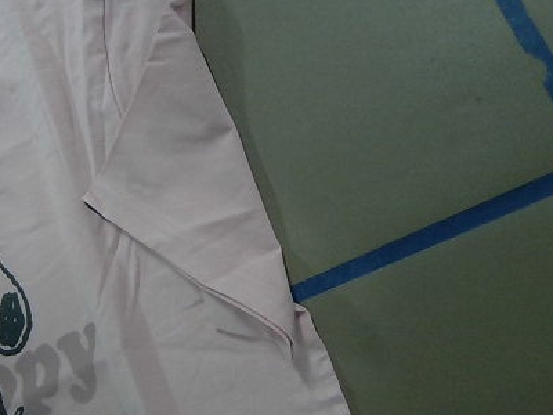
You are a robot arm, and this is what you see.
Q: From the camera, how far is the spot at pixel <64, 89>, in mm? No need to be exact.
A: I'd estimate 410 mm.
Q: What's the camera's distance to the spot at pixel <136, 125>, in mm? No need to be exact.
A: 391 mm from the camera.
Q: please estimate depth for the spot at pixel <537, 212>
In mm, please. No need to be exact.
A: 318 mm.
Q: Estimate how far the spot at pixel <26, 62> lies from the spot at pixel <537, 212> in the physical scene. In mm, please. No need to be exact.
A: I get 328 mm.
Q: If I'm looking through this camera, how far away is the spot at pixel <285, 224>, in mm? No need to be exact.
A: Maybe 361 mm.
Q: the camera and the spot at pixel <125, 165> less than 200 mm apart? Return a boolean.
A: False
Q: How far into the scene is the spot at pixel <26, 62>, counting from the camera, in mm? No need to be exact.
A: It's 421 mm away.
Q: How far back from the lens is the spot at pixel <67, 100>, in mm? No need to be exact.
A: It's about 409 mm away.
